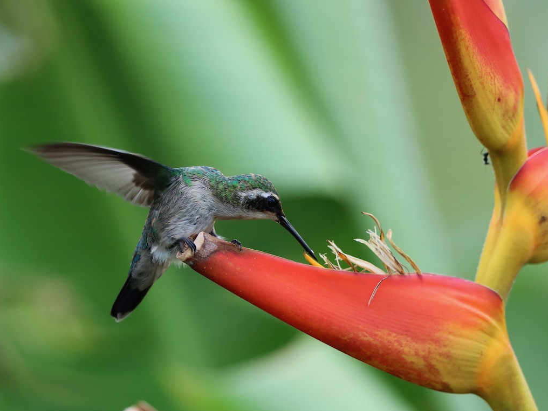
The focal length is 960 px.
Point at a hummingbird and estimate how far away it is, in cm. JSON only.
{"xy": [165, 204], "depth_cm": 30.5}
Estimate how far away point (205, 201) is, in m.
0.296
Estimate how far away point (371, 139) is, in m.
0.403
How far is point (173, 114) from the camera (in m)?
0.401
